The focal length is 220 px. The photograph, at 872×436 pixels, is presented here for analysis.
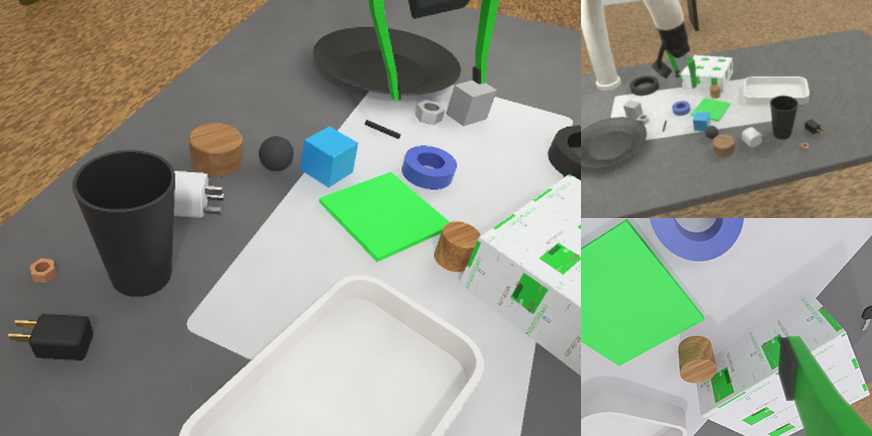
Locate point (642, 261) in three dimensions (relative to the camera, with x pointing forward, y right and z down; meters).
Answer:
(0.171, -0.062, -0.048)

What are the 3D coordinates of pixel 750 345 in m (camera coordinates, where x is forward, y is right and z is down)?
(0.238, 0.026, 0.020)

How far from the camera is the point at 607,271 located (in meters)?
0.17

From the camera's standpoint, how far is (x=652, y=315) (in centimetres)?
20.3

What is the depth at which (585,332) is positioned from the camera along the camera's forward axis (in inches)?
7.87

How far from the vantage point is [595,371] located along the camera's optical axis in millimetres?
240

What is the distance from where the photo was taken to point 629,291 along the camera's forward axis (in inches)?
7.24

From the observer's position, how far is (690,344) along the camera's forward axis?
22.8cm

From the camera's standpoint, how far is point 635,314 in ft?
0.65

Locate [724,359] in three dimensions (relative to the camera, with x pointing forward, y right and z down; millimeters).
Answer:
(248, -2, 36)

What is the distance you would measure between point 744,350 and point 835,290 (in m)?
0.12

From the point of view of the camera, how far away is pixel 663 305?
0.20 metres

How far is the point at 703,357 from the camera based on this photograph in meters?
0.21

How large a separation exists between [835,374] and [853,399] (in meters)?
0.08
